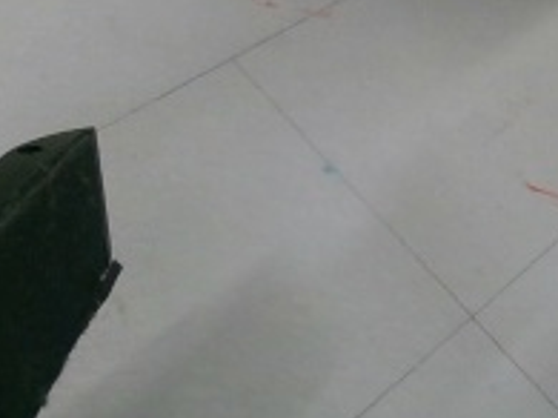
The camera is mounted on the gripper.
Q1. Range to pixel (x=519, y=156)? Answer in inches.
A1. About 6.4 inches.

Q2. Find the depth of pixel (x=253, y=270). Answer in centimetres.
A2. About 14.2 centimetres.

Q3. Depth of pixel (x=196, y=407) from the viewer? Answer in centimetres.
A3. About 12.7 centimetres.

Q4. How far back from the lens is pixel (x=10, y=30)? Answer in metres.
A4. About 0.171 metres.

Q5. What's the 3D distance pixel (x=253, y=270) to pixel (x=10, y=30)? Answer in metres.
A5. About 0.095 metres.

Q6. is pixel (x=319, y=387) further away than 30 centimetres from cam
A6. No.

